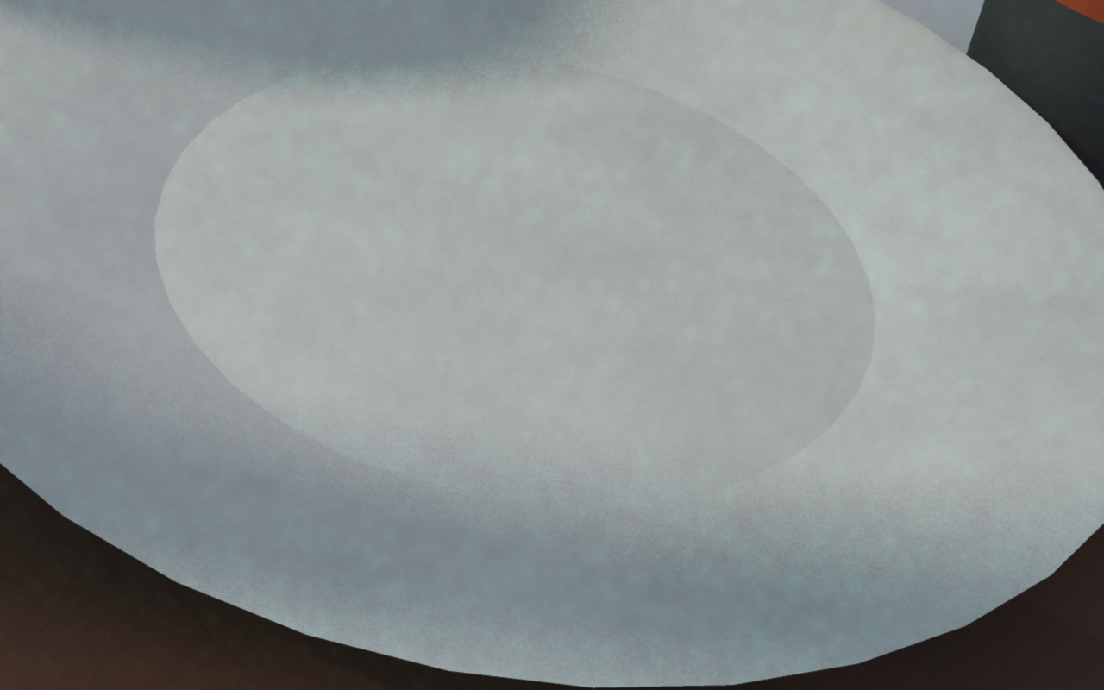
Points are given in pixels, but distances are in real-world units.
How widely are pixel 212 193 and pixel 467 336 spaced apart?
6.3 cm

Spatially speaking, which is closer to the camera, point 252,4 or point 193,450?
point 193,450

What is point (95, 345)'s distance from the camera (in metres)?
0.369

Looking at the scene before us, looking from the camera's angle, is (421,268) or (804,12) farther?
(804,12)

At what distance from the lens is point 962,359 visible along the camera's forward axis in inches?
16.10

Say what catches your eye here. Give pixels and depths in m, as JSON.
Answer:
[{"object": "plate", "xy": [551, 323], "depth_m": 0.405}]

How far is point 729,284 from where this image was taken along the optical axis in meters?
0.424

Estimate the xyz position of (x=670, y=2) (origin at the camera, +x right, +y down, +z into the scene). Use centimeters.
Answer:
(2.8, -8.0, 49.0)

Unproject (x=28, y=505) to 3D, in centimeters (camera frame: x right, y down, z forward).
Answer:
(-8.8, 2.7, 35.2)

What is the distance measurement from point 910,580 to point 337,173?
0.151m

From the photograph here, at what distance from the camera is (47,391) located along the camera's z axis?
1.155 ft

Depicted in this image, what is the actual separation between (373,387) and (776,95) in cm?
13.9

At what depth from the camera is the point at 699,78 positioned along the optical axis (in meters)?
0.477

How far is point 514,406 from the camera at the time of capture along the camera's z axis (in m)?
0.385

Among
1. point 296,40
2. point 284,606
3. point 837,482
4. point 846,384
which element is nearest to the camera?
point 284,606

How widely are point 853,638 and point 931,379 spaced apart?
0.085 metres

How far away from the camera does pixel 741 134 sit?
467 mm

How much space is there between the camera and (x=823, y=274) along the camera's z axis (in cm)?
43.2
